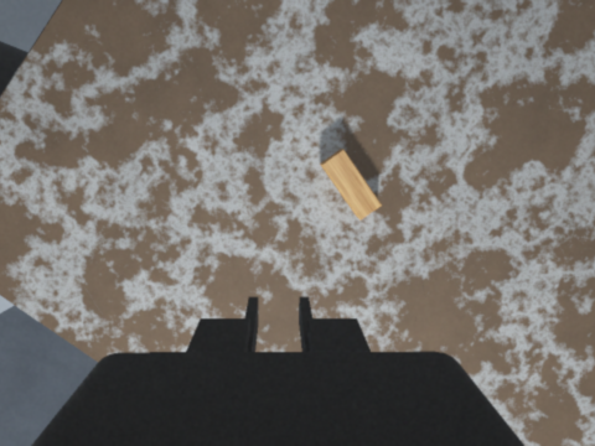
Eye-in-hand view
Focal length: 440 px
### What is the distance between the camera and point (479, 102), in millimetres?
352 mm.

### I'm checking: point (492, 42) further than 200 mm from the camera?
Yes.

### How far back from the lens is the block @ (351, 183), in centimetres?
33.9 cm.

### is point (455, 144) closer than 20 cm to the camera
No.

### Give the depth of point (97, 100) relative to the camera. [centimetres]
34.2 cm.

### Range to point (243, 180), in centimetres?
35.5 cm.

